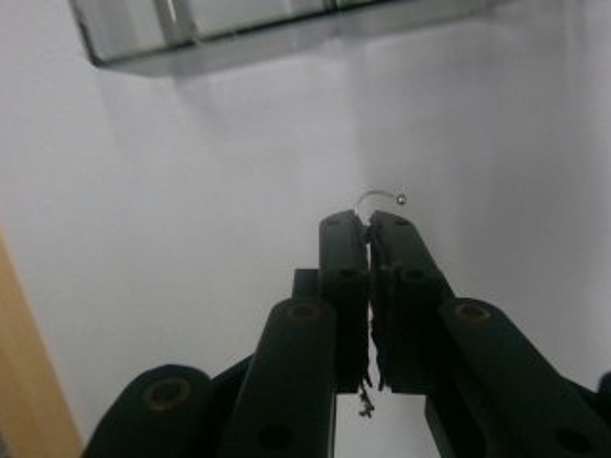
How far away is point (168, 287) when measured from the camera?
0.542 feet

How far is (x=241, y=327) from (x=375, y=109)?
9.9 centimetres

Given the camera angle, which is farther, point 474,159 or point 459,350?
point 474,159

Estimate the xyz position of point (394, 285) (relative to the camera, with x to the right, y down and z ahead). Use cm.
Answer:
(1.7, 1.1, 7.8)

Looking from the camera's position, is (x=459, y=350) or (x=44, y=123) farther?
(x=44, y=123)

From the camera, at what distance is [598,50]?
0.137 metres

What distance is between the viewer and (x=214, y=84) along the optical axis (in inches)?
5.64

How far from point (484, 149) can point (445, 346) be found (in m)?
0.101

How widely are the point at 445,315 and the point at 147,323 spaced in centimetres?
13.4

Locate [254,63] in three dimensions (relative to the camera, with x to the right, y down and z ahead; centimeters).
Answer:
(-1.7, -5.6, 14.1)

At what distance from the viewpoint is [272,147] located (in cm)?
14.9

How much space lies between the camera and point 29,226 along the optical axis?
0.159m

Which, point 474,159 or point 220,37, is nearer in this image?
point 220,37

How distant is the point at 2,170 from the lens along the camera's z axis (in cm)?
15.4

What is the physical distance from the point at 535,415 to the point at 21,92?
17.4 cm

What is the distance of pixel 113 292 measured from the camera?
0.167 metres

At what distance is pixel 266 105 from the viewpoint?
0.145 m

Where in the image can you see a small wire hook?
(401,201)
